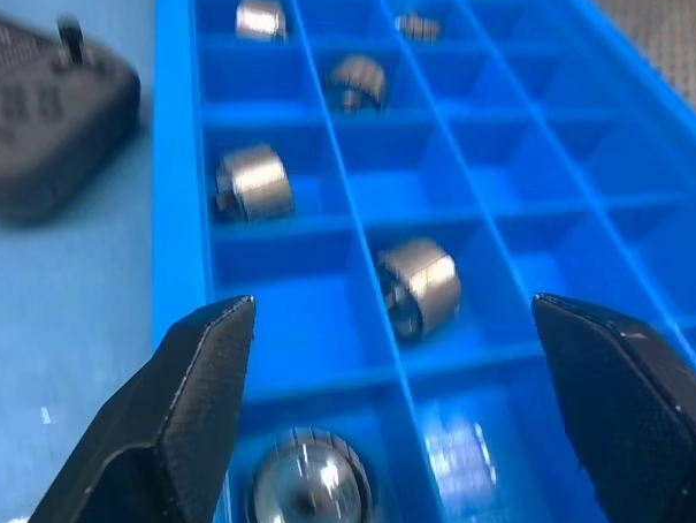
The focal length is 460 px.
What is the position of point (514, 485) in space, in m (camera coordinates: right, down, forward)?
(0.054, 0.073, 0.144)

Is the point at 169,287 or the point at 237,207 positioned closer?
the point at 169,287

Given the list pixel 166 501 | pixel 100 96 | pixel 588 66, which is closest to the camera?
pixel 166 501

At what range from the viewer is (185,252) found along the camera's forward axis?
123 mm

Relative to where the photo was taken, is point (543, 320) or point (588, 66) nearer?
point (543, 320)

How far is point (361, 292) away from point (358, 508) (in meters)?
0.068

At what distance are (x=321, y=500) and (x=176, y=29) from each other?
7.26 inches

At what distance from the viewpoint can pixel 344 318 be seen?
168mm

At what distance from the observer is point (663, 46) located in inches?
14.14

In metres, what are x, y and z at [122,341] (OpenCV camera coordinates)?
(-0.082, 0.029, 0.161)

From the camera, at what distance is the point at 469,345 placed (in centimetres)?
17.1

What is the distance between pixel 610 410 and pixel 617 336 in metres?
0.012

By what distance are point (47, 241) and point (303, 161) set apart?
109mm

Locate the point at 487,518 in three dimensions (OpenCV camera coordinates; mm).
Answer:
(43, 80, 137)

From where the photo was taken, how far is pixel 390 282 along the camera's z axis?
15.7 cm

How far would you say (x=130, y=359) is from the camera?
0.158m

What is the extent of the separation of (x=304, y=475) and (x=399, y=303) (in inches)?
2.49

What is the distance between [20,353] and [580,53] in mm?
289

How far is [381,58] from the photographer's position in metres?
0.220

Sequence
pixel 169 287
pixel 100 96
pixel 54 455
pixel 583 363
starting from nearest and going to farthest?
pixel 583 363
pixel 169 287
pixel 54 455
pixel 100 96

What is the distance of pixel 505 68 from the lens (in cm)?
22.6

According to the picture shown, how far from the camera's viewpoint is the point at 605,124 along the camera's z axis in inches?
8.61

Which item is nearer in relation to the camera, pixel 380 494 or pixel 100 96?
pixel 380 494
